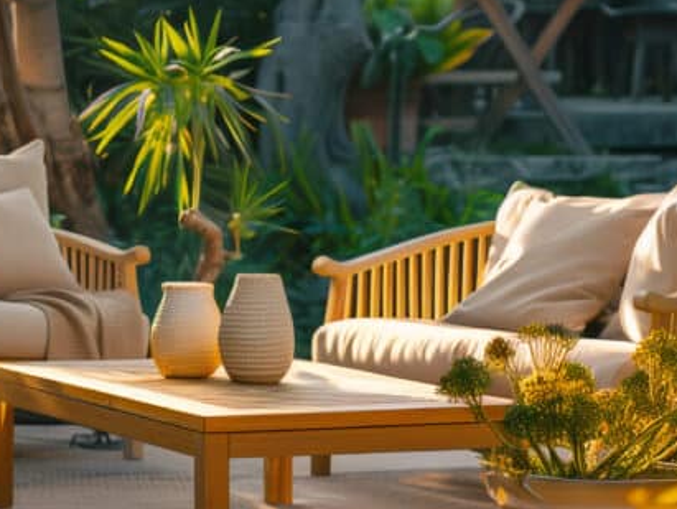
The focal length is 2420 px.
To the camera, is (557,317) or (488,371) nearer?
(488,371)

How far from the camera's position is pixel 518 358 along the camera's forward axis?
589cm

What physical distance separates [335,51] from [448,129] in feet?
4.30

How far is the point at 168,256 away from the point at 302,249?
2.15ft

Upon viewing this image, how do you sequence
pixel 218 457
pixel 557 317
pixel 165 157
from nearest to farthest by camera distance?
1. pixel 218 457
2. pixel 557 317
3. pixel 165 157

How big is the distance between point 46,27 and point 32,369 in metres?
3.79

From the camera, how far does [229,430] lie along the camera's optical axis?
5226 millimetres

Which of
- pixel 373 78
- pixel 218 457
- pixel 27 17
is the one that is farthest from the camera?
pixel 373 78

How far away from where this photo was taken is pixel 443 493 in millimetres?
6795

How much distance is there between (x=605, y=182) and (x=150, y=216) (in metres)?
2.24

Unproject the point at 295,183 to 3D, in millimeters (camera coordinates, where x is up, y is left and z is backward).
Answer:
(319, 193, -10890)

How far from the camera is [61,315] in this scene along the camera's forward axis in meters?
7.19

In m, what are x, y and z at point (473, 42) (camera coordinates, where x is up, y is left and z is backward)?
(1.03, -0.65, -11.74)

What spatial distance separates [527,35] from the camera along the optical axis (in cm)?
1578

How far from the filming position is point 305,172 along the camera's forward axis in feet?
35.6

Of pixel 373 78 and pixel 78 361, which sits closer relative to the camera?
pixel 78 361

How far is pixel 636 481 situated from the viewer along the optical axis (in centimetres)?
421

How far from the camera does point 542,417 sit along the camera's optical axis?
420cm

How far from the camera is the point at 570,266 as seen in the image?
21.5ft

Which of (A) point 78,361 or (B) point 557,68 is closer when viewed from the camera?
(A) point 78,361

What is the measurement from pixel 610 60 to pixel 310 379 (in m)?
9.75

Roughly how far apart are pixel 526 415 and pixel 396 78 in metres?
7.39

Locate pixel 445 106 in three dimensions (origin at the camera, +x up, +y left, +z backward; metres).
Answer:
(0.82, -0.59, -13.34)
